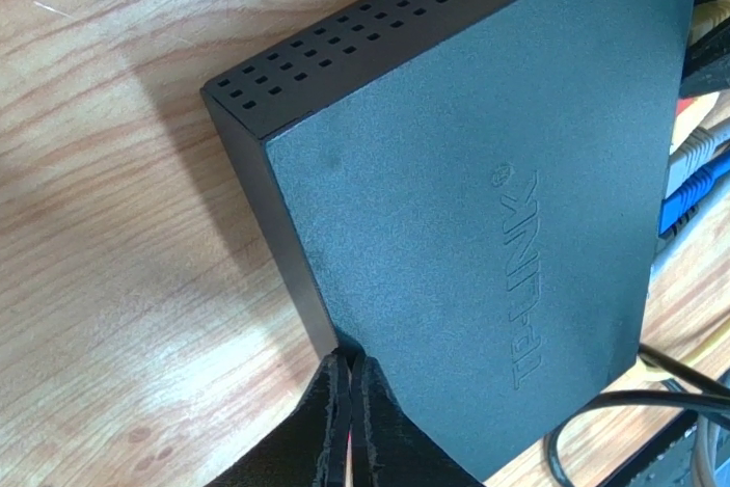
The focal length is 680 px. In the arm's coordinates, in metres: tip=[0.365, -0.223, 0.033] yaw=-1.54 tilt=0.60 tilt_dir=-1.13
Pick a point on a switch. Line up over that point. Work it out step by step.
Switch: pixel (459, 174)
Going straight down, the gripper lands at: (297, 314)
Gap right in the picture ~ 0.024 m
Gap up in the picture ~ 0.043 m
Picture right, in the arm's axes = (cos(yaw), sin(yaw)) = (cos(-1.54), sin(-1.54)) = (0.031, -1.000)
Picture up, in the arm's axes = (-sin(yaw), cos(yaw)) = (1.000, 0.031)
Move = gap right * picture right + gap up * picture up = 0.024 * (0.031, -1.000) + 0.043 * (1.000, 0.031) = (0.044, -0.023) m
Target = tip + move = (0.365, -0.223) + (0.044, -0.023) = (0.409, -0.246) m
Distance to move = sqrt(0.044**2 + (-0.023)**2) = 0.050 m
Lined up to begin with (within 0.02 m)? 0.050 >= 0.02, so no
